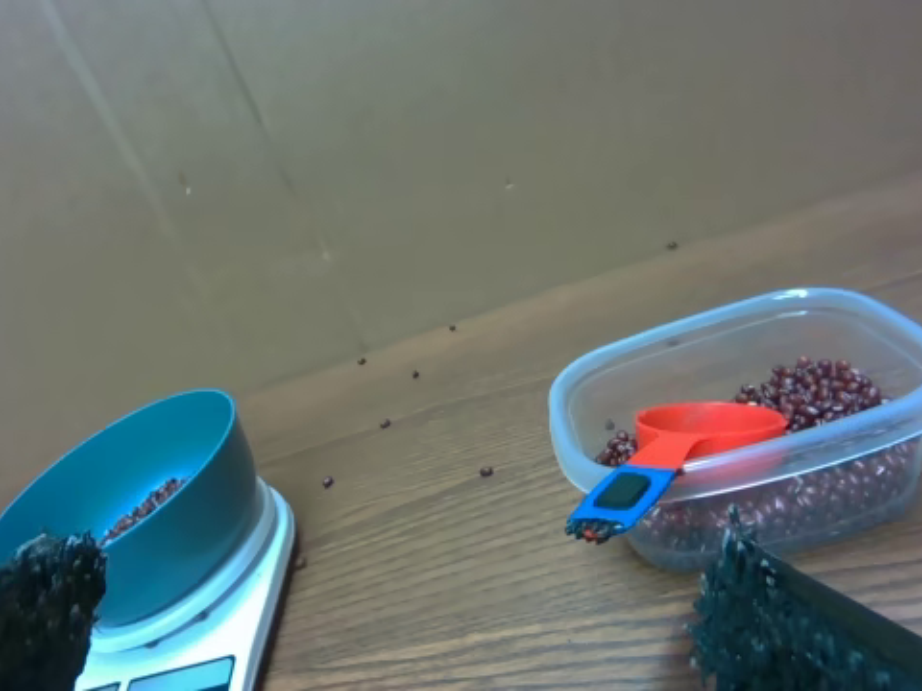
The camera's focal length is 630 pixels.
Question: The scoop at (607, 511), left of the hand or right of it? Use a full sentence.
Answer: To center on the scoop at (607, 511), the arm must translate right.

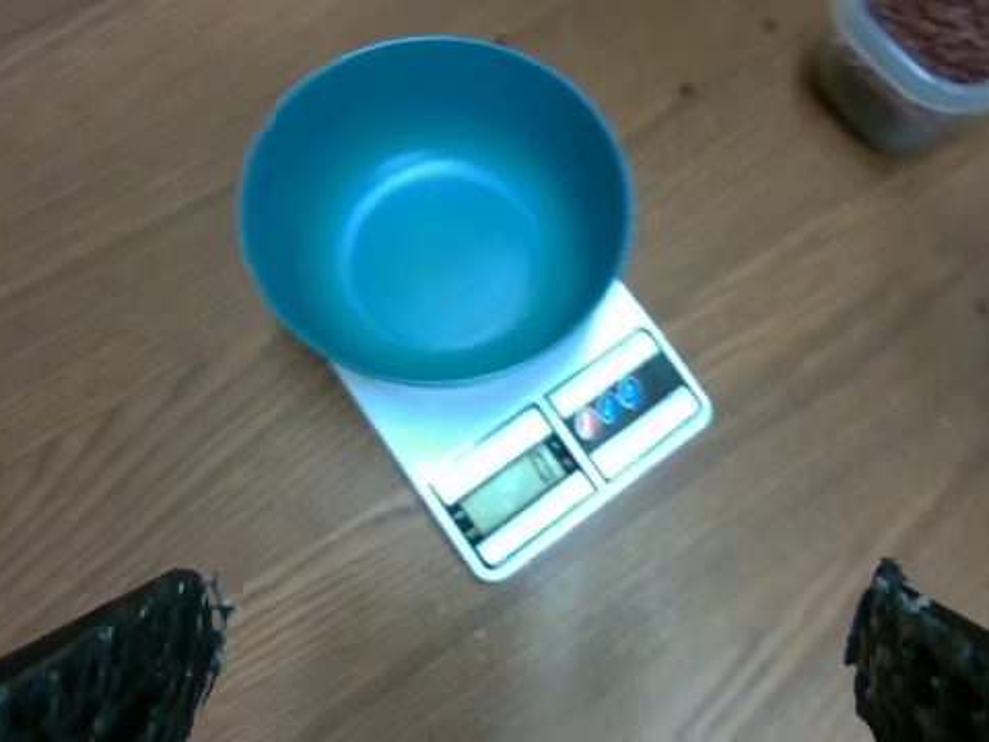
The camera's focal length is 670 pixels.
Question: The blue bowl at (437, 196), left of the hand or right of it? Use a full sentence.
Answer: To center on the blue bowl at (437, 196), the arm must translate left.

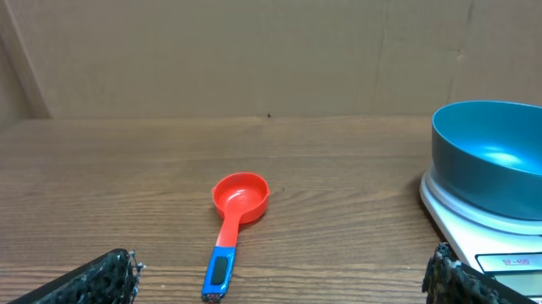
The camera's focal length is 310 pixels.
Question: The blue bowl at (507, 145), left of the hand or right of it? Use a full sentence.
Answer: To center on the blue bowl at (507, 145), the arm must translate right.

